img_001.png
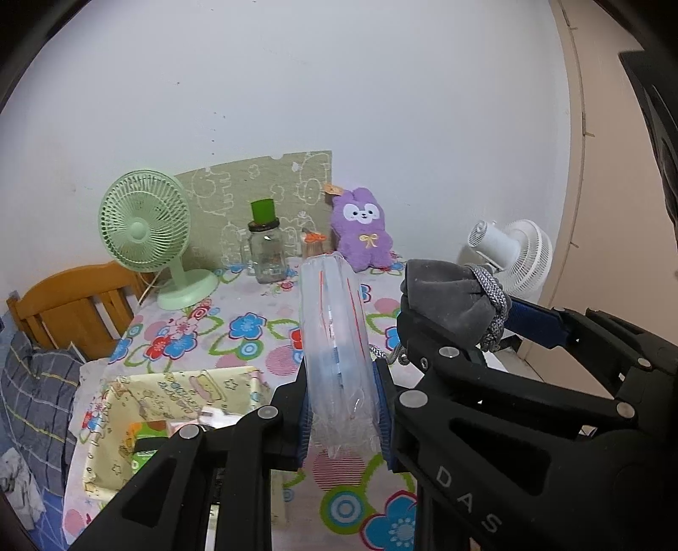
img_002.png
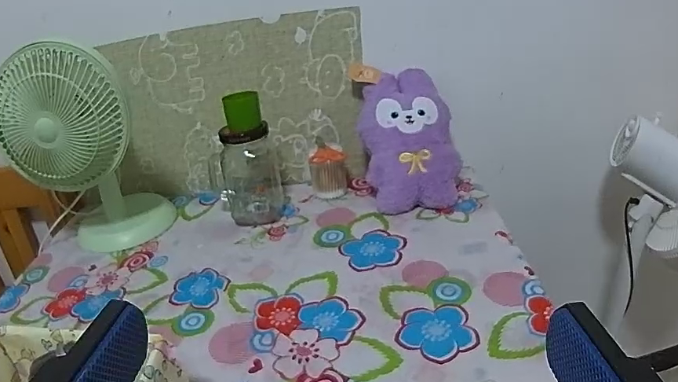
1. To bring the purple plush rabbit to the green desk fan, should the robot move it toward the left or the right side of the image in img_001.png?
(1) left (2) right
1
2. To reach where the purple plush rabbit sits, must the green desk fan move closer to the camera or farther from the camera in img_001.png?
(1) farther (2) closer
1
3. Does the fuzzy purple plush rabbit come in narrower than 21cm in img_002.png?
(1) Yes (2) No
1
